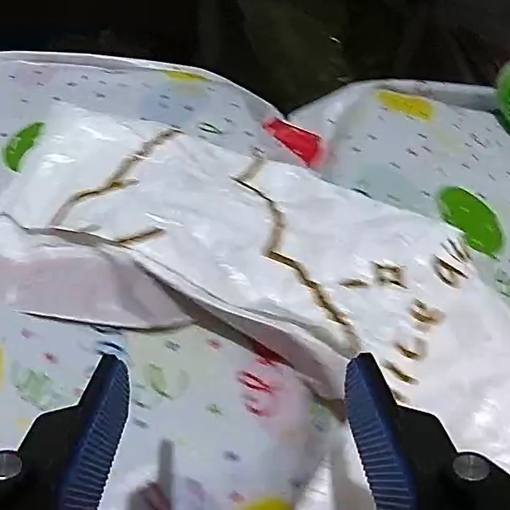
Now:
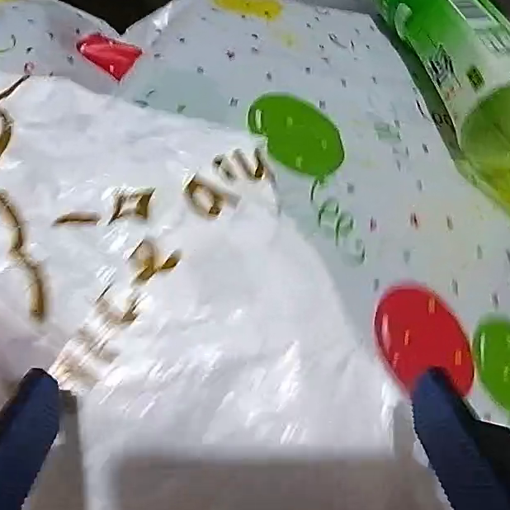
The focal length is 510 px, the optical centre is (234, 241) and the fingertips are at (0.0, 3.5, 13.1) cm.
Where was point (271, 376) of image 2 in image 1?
[505, 395]
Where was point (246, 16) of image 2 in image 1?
[410, 117]
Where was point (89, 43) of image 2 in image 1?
[276, 127]
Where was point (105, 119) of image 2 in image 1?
[342, 204]
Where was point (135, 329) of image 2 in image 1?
[423, 364]
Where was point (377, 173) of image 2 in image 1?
out of view
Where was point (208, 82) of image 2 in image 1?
[402, 175]
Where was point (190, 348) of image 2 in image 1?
[461, 377]
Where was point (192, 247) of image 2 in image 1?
[447, 307]
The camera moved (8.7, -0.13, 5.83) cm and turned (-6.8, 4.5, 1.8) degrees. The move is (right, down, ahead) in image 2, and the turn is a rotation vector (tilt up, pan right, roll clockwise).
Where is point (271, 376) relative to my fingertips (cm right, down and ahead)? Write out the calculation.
Match in image 1: (505, 395)
Lens distortion: too large to triangulate
Depth ≈ 14.2 cm
Right of the camera = (x − centre x) × depth / focal length = (271 − 234) × 14.2 / 510 = 1.0 cm
Down from the camera = (y − centre y) × depth / focal length = (376 − 241) × 14.2 / 510 = 3.8 cm
From the fingertips = (right, down, depth) − fingertips = (1.0, 3.8, 14.2) − (0.0, 3.5, 13.1) = (1.0, 0.3, 1.1) cm
Between the fingers? maybe
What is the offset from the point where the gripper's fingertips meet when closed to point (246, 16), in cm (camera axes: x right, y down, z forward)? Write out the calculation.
Match in image 1: (410, 117)
Lens distortion: too large to triangulate
Depth ≈ 27.4 cm
Right of the camera ≈ 0.7 cm
Down from the camera ≈ -13.0 cm
From the fingertips = (right, down, depth) − fingertips = (0.7, -13.0, 27.4) − (0.0, 3.5, 13.1) = (0.7, -16.5, 14.3) cm
Between the fingers? no
